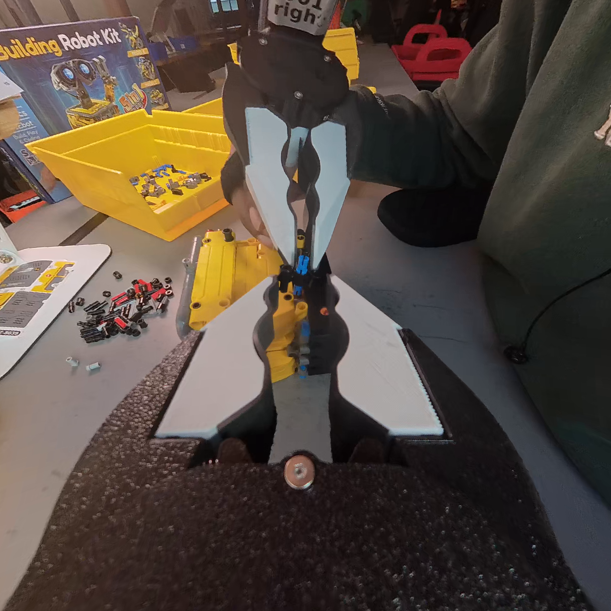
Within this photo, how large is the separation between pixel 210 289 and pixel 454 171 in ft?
1.101

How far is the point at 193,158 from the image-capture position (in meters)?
0.514

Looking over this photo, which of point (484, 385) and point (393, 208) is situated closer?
point (484, 385)

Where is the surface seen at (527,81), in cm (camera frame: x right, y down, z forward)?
(19.1, -19.4, 22.6)

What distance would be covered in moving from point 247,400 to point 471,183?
40.2 cm

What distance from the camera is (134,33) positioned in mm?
503

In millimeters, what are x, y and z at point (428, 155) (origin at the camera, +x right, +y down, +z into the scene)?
(144, -177, 309)

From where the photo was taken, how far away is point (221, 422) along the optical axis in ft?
0.213

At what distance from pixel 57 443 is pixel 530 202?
1.337 ft

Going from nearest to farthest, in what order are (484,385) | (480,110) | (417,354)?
1. (417,354)
2. (484,385)
3. (480,110)

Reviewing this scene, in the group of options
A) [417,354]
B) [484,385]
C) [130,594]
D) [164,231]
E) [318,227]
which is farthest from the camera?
[164,231]

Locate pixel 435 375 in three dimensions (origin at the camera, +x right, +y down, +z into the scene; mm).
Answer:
(39, 21, 78)

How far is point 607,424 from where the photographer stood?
0.145 m

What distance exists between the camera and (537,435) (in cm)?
17.9

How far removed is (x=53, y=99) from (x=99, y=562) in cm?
69.0

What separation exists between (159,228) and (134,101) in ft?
1.309

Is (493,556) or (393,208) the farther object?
(393,208)

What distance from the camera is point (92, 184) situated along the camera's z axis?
1.216 ft

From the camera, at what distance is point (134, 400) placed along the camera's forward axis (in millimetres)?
70

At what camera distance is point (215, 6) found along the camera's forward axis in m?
3.652

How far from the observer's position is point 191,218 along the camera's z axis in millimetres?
384

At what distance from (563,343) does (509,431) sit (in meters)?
0.069

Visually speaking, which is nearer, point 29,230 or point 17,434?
point 17,434
